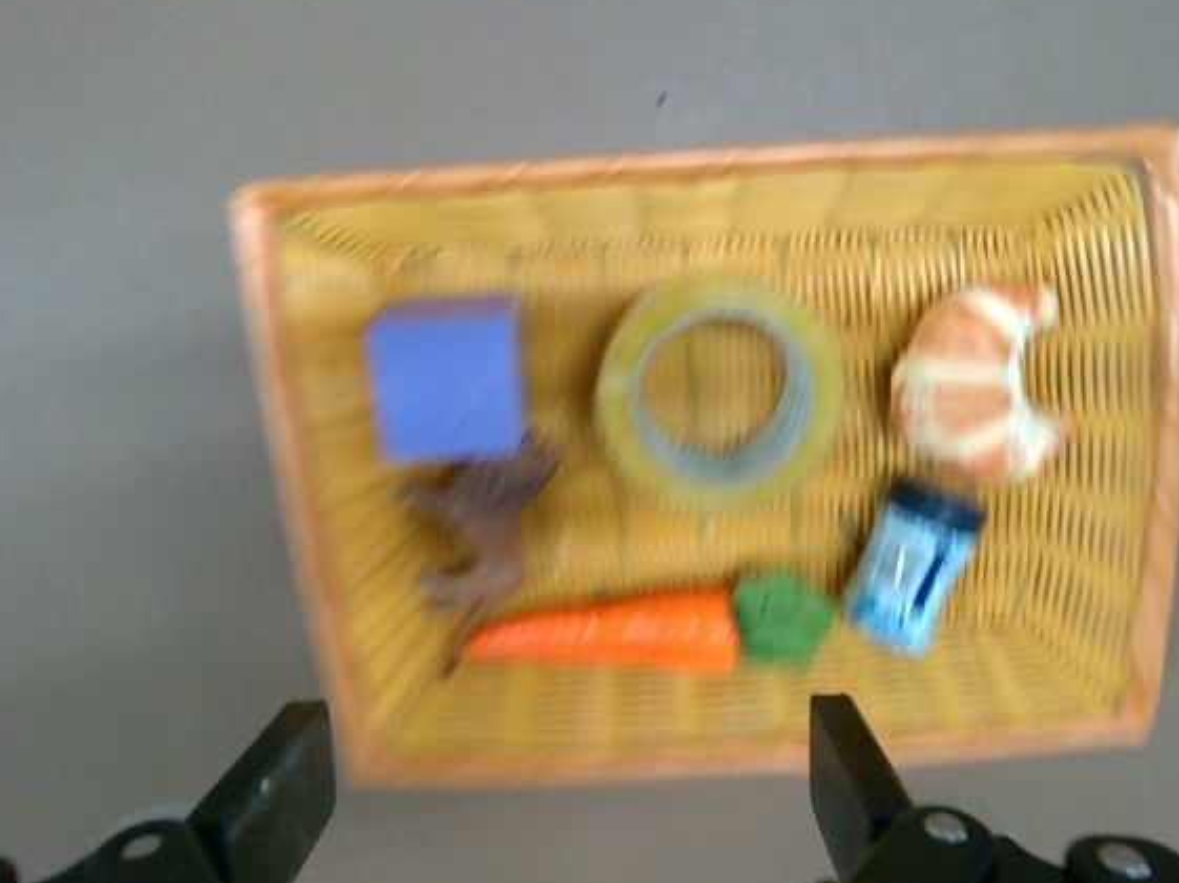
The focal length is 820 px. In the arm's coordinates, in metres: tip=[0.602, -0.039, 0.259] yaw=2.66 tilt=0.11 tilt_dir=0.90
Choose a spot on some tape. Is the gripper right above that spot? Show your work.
Tape: pixel (721, 394)
Where the gripper would land: (608, 434)
Offset right in the image ≈ 0.056 m
Offset up in the image ≈ 0.011 m
Image right, in the arm's axes = (cos(yaw), sin(yaw)) = (cos(2.66), sin(2.66)) = (-0.886, 0.463)
Image up, in the arm's axes = (-sin(yaw), cos(yaw)) = (-0.463, -0.886)
Move = offset right × image right + offset up × image up = 0.056 × (-0.886, 0.463) + 0.011 × (-0.463, -0.886) = (-0.055, 0.016) m
Target = tip + move = (0.602, -0.039) + (-0.055, 0.016) = (0.547, -0.023) m
Length of the move = √((-0.055)² + 0.016²) = 0.057 m
Lined up (within 0.02 m)? 0.057 ≥ 0.02, so no
